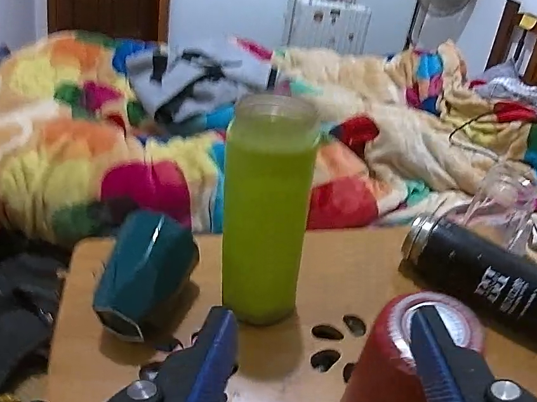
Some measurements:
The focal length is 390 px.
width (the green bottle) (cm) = 6
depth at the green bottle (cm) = 23
